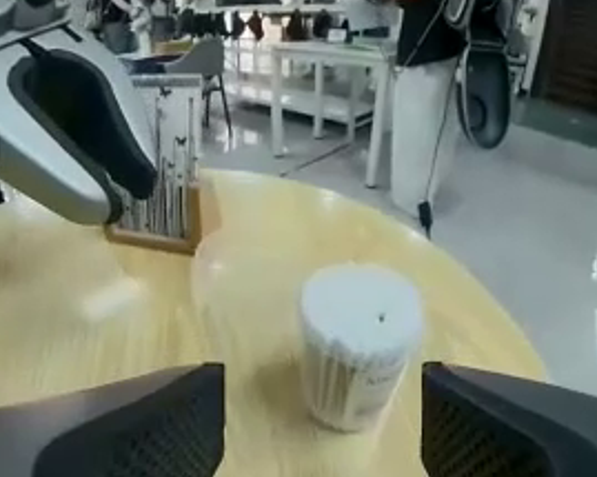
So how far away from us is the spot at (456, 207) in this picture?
1.78m
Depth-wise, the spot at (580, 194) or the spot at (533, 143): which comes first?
the spot at (580, 194)
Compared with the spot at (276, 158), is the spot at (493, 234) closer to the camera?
yes
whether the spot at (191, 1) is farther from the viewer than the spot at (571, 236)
yes
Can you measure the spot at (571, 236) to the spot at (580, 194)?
0.68m
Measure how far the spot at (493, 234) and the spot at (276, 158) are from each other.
1.43m
